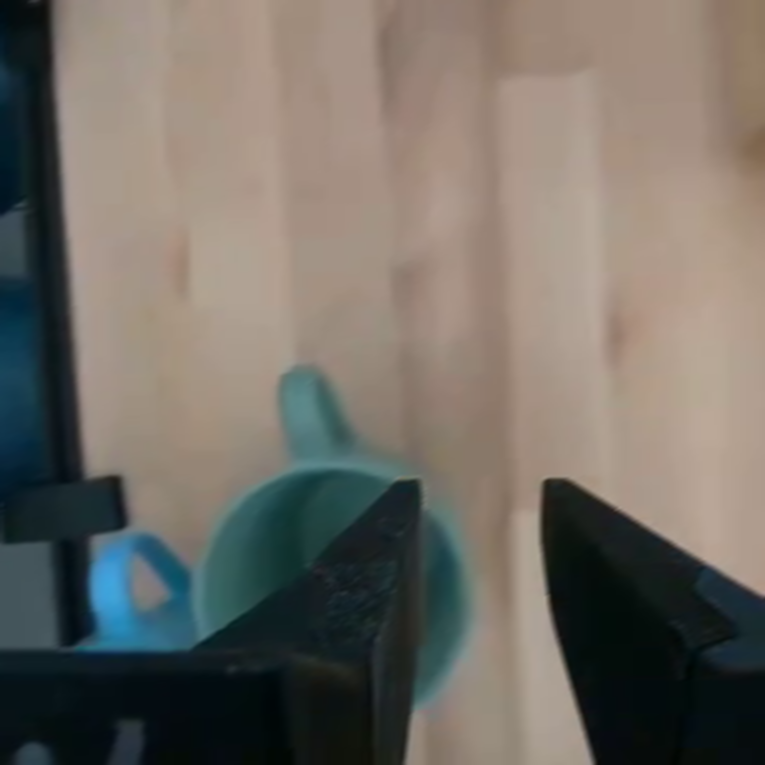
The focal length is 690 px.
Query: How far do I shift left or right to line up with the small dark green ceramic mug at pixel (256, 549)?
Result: Left: 71 mm.
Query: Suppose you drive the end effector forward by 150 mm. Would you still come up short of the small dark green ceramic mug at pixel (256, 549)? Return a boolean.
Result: False
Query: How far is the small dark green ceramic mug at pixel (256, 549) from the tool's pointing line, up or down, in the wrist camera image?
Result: Down: 88 mm.
